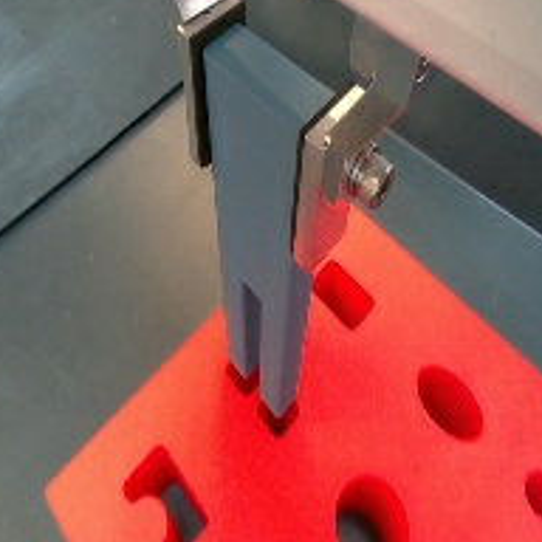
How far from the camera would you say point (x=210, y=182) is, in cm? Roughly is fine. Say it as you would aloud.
Thirty-eight centimetres.
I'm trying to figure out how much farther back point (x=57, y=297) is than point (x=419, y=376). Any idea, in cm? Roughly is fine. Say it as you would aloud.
Seven centimetres.
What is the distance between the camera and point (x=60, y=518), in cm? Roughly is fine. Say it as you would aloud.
Twenty-one centimetres.
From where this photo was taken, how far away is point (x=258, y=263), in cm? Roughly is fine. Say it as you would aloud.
Sixteen centimetres.
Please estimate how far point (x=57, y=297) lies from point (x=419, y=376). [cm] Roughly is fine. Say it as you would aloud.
Twenty-six centimetres.
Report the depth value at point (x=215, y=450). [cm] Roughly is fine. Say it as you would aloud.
Twenty-three centimetres.
